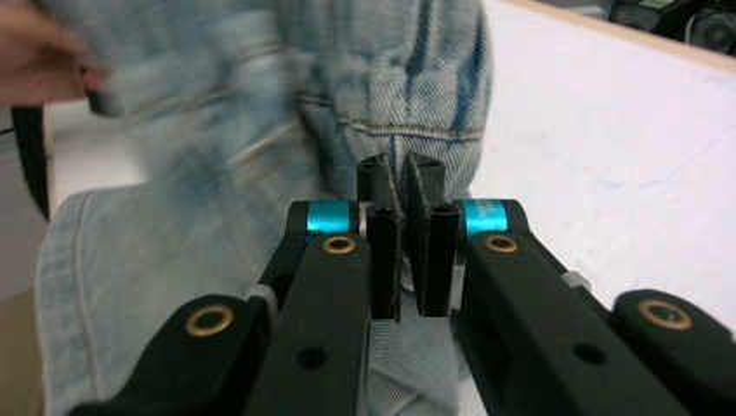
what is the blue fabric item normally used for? wearing as clothing
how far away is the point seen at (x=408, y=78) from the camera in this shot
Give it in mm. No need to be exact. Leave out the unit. 122
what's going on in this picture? a black gripper with two jaws is at a piece of faded blue denim over a white surface, with part of a hand blurred at the upper left.
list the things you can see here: denim garment, black gripper, white tabletop, part of a hand
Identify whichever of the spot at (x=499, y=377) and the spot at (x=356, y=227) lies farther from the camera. spot at (x=356, y=227)
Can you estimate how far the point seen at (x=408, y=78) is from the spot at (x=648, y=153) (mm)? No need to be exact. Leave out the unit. 219
